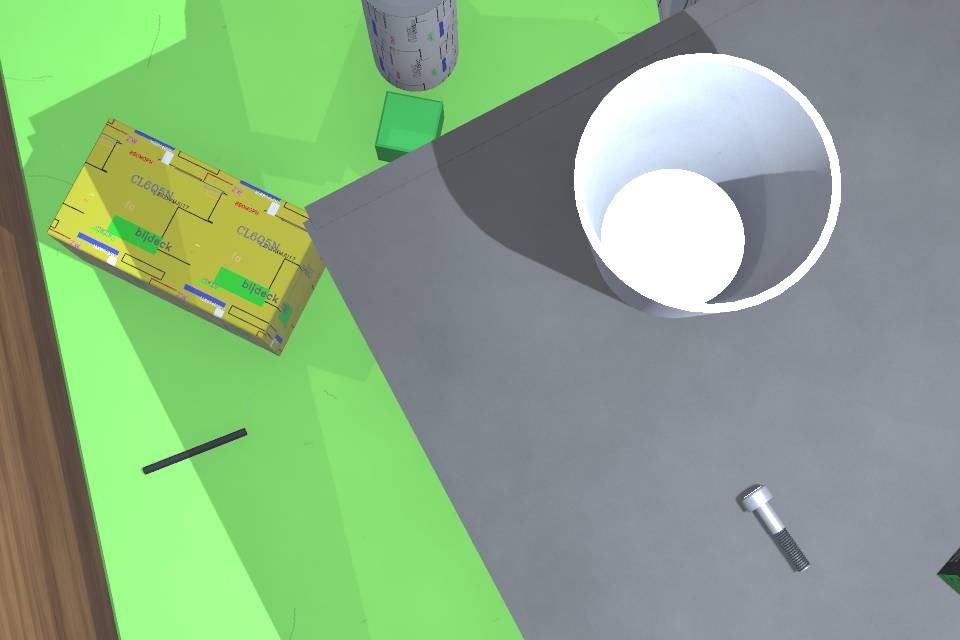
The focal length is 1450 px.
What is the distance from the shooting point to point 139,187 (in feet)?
2.671

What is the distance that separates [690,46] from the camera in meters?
0.600

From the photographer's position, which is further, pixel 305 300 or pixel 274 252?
pixel 305 300

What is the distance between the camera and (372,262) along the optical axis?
0.585 m

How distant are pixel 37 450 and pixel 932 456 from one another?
1.731 ft

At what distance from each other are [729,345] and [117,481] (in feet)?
1.419

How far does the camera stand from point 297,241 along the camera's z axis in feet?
2.655

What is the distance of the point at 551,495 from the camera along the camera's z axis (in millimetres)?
570

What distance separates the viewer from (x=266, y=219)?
2.662ft

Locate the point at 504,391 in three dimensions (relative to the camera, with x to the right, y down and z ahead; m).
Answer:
(0.010, 0.028, 0.577)

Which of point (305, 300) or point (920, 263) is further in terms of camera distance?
point (305, 300)

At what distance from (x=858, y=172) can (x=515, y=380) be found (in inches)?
6.45

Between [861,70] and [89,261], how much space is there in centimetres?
47.9

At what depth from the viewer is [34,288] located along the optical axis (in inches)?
37.25

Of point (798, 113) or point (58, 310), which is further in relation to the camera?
point (58, 310)

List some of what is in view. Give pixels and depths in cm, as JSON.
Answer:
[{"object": "box", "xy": [191, 236], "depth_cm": 81.0}, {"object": "bolt", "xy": [775, 525], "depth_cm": 55.9}]

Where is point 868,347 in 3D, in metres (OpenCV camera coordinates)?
(0.155, 0.011, 0.579)

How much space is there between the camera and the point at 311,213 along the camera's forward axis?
23.14 inches
